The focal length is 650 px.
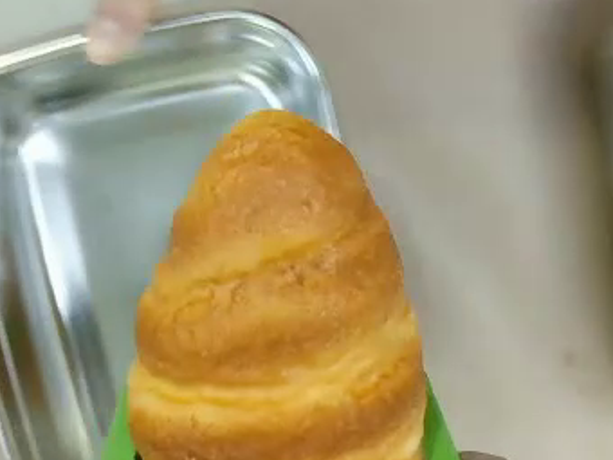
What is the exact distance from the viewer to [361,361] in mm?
102

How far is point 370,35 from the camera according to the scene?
246 millimetres

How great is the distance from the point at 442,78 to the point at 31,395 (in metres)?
0.197

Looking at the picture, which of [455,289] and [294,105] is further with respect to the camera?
[455,289]

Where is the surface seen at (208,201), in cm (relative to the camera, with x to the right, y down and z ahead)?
(-1.6, -0.5, 10.4)

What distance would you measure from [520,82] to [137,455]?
20.9 centimetres

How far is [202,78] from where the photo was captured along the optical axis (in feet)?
0.743

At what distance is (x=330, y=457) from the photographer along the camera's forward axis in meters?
0.099

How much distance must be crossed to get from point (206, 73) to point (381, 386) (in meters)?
0.150

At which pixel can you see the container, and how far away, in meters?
(60, 215), 0.240 meters

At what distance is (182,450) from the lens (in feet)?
0.325

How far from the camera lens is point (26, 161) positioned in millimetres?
232

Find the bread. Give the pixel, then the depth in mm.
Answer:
(276,381), 99 mm

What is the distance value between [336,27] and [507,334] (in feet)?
0.462

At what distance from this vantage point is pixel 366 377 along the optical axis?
0.333ft

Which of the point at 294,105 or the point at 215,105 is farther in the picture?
the point at 215,105

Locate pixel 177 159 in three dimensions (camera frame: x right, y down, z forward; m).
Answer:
(-0.048, -0.026, 0.240)

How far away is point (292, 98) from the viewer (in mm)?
208

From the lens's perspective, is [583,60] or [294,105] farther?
[583,60]
